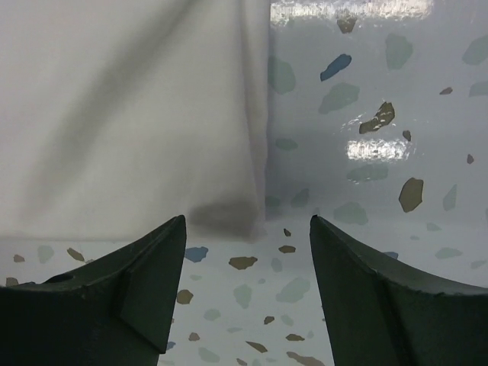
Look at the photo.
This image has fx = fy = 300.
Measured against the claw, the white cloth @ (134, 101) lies left.
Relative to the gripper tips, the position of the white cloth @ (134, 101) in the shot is higher.
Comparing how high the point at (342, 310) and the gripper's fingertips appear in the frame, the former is lower.
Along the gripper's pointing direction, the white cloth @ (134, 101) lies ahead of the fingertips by 0.06 meters.
